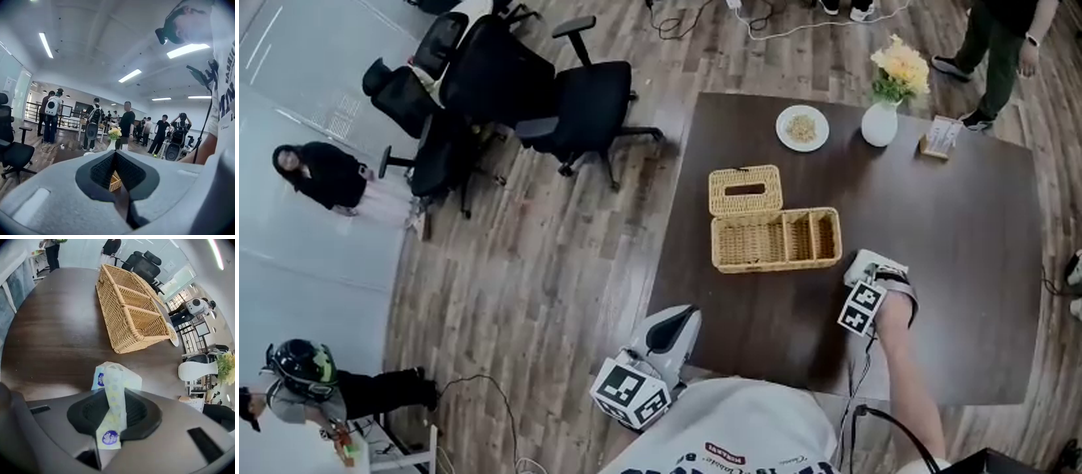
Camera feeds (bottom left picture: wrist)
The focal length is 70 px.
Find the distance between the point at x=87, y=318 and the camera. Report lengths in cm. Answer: 16.0
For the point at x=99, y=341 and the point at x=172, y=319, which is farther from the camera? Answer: point at x=172, y=319
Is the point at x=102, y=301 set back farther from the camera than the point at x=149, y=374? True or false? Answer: False.
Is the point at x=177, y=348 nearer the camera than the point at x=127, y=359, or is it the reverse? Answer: point at x=127, y=359
